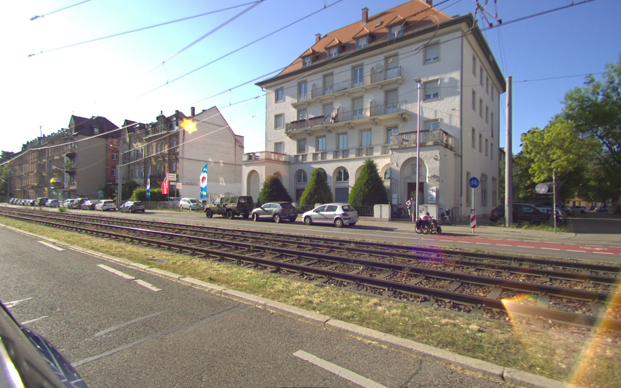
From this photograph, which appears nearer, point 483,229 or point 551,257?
point 551,257

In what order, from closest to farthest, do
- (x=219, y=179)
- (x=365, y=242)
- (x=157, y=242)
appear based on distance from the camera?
(x=157, y=242) → (x=365, y=242) → (x=219, y=179)

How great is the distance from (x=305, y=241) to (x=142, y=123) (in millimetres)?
70088

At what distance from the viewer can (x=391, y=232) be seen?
58.3ft

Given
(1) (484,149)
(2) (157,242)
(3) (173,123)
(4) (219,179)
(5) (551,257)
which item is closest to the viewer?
(5) (551,257)

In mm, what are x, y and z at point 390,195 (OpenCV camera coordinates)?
(7976, 234, 30369)

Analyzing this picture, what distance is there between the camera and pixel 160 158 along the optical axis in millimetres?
56932

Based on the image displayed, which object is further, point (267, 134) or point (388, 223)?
point (267, 134)

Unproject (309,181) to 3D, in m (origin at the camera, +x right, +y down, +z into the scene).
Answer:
(0.40, -1.29, 36.16)

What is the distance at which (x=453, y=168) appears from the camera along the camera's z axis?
2639cm

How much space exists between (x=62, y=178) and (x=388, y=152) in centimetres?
7812

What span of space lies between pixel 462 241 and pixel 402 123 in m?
18.1

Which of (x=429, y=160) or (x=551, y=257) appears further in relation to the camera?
(x=429, y=160)

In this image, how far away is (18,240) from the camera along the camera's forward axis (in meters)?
11.0

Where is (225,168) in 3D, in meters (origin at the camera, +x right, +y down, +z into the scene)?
(-15.19, -4.52, 61.47)

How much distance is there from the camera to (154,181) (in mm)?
56807

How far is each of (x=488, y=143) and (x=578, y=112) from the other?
13369 millimetres

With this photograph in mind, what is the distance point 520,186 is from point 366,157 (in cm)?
2837

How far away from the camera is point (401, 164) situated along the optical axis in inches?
1000

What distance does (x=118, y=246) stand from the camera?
31.7 ft

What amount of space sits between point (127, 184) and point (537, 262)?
64.9m

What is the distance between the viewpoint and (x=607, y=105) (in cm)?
3168

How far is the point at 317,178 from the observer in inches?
1177
